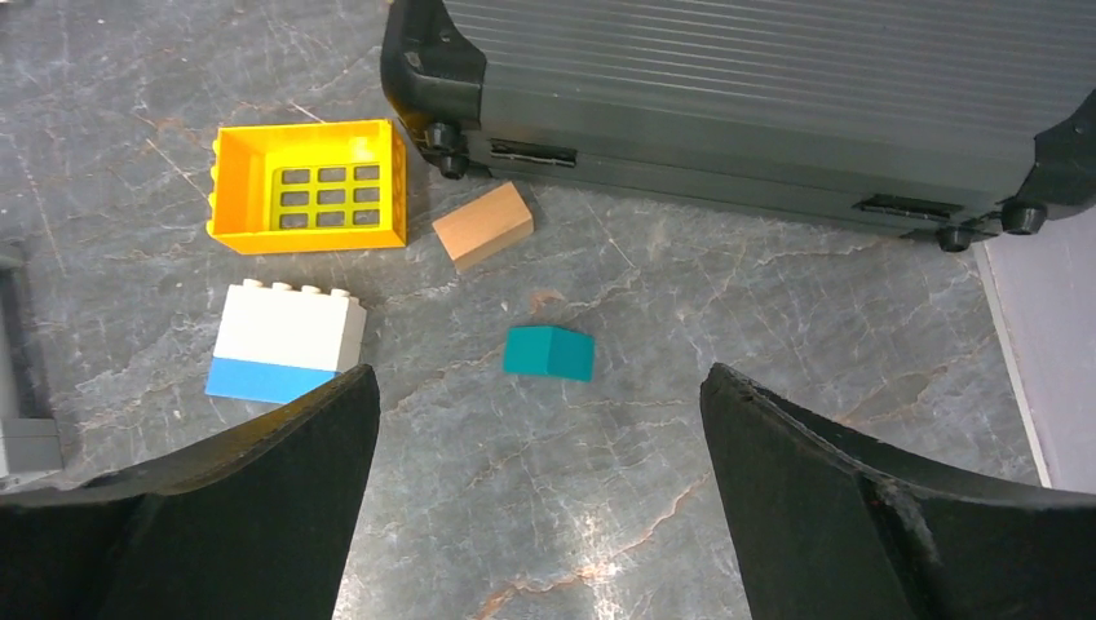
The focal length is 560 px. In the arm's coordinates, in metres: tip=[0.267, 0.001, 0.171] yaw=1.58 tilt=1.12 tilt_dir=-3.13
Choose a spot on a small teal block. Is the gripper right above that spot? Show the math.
Small teal block: pixel (549, 351)
Spot straight below the gripper: (543, 409)
Offset right in the image ~ 0.003 m
Offset up in the image ~ 0.028 m
Image right, in the arm's axes = (cos(yaw), sin(yaw)) = (cos(1.58), sin(1.58)) = (-0.009, 1.000)
Image up, in the arm's axes = (-sin(yaw), cos(yaw)) = (-1.000, -0.009)
Move = offset right * image right + offset up * image up = 0.003 * (-0.009, 1.000) + 0.028 * (-1.000, -0.009) = (-0.028, 0.003) m
Goal = tip + move = (0.267, 0.001) + (-0.028, 0.003) = (0.239, 0.004) m
Distance to move = sqrt((-0.028)**2 + 0.003**2) = 0.028 m
Lined up (within 0.02 m)? 0.028 >= 0.02, so no
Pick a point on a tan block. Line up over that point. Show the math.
Tan block: pixel (489, 225)
Spot straight below the gripper: (543, 409)
Offset right in the image ~ -0.029 m
Offset up in the image ~ 0.097 m
Image right, in the arm's axes = (cos(yaw), sin(yaw)) = (cos(1.58), sin(1.58)) = (-0.009, 1.000)
Image up, in the arm's axes = (-sin(yaw), cos(yaw)) = (-1.000, -0.009)
Move = offset right * image right + offset up * image up = -0.029 * (-0.009, 1.000) + 0.097 * (-1.000, -0.009) = (-0.097, -0.030) m
Goal = tip + move = (0.267, 0.001) + (-0.097, -0.030) = (0.170, -0.029) m
Distance to move = sqrt((-0.097)**2 + (-0.030)**2) = 0.102 m
Lined up before moving (within 0.02 m)? 0.102 >= 0.02, so no
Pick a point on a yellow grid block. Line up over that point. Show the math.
Yellow grid block: pixel (309, 180)
Spot straight below the gripper: (543, 409)
Offset right in the image ~ -0.140 m
Offset up in the image ~ 0.134 m
Image right, in the arm's axes = (cos(yaw), sin(yaw)) = (cos(1.58), sin(1.58)) = (-0.009, 1.000)
Image up, in the arm's axes = (-sin(yaw), cos(yaw)) = (-1.000, -0.009)
Move = offset right * image right + offset up * image up = -0.140 * (-0.009, 1.000) + 0.134 * (-1.000, -0.009) = (-0.133, -0.141) m
Goal = tip + move = (0.267, 0.001) + (-0.133, -0.141) = (0.134, -0.140) m
Distance to move = sqrt((-0.133)**2 + (-0.141)**2) = 0.194 m
Lined up before moving (within 0.02 m)? 0.194 >= 0.02, so no
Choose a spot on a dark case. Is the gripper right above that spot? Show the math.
Dark case: pixel (888, 116)
Spot straight below the gripper: (543, 409)
Offset right in the image ~ 0.149 m
Offset up in the image ~ 0.118 m
Image right, in the arm's axes = (cos(yaw), sin(yaw)) = (cos(1.58), sin(1.58)) = (-0.009, 1.000)
Image up, in the arm's axes = (-sin(yaw), cos(yaw)) = (-1.000, -0.009)
Move = offset right * image right + offset up * image up = 0.149 * (-0.009, 1.000) + 0.118 * (-1.000, -0.009) = (-0.119, 0.148) m
Goal = tip + move = (0.267, 0.001) + (-0.119, 0.148) = (0.148, 0.149) m
Distance to move = sqrt((-0.119)**2 + 0.148**2) = 0.190 m
Lined up (within 0.02 m)? 0.190 >= 0.02, so no
